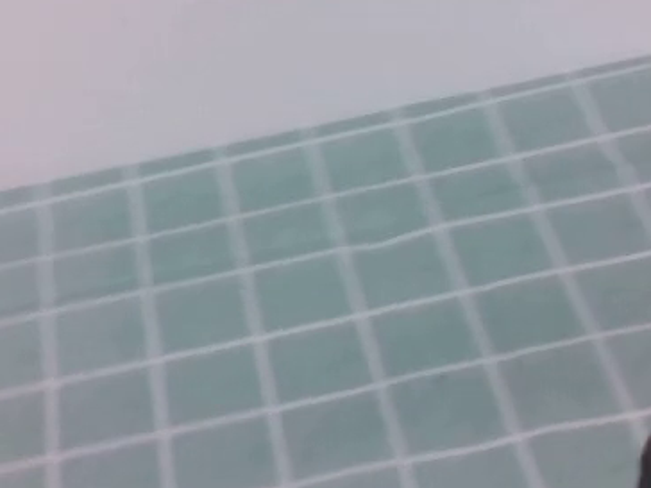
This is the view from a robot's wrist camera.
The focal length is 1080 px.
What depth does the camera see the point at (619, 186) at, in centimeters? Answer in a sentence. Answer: The distance between the lens and the point at (619, 186) is 59.0 centimeters.
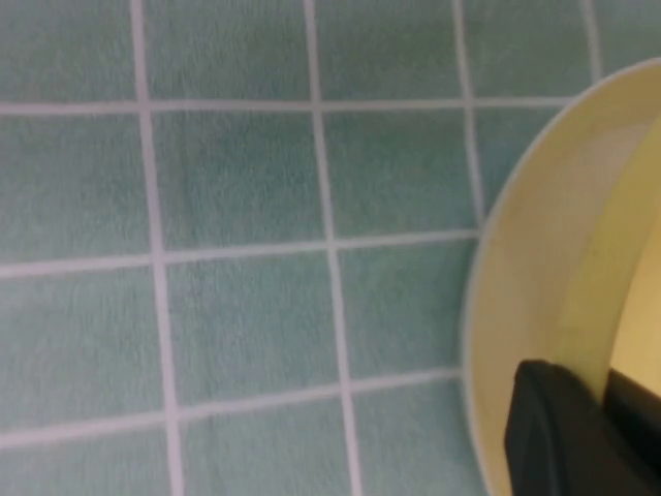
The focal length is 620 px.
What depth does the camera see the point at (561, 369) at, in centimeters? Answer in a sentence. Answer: The distance between the lens and the point at (561, 369) is 10.9 centimeters.
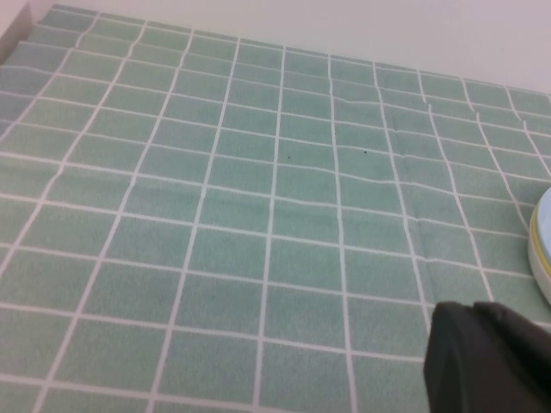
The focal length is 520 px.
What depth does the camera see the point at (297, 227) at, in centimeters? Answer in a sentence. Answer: The distance between the lens and the point at (297, 227) is 39.8 centimeters.
